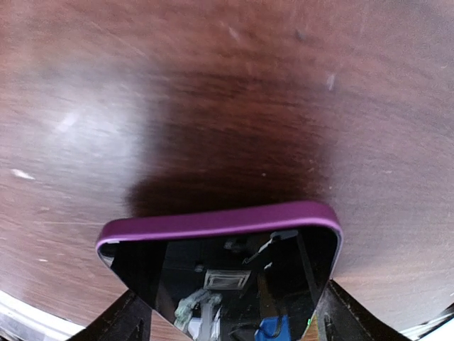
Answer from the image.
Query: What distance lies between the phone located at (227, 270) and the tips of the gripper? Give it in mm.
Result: It measures 34mm.
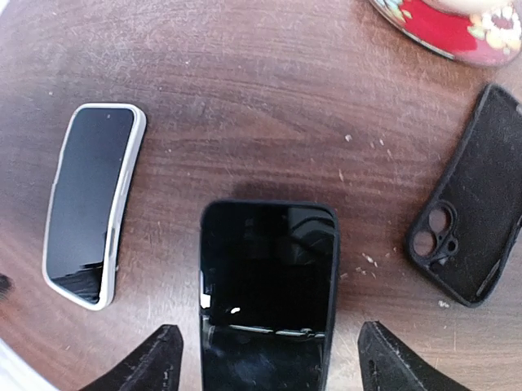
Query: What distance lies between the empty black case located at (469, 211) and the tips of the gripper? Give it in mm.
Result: It measures 145mm.
